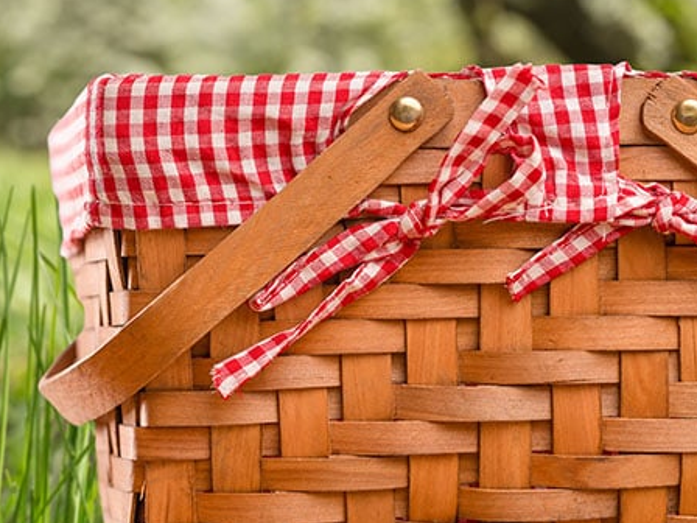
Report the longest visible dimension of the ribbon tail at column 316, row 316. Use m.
0.089 metres
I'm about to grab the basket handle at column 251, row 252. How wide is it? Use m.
0.021 metres
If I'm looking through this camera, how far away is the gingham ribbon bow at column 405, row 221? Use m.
0.778 metres
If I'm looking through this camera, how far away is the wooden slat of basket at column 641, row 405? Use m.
0.800 metres
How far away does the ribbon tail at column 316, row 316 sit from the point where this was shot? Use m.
0.782 metres
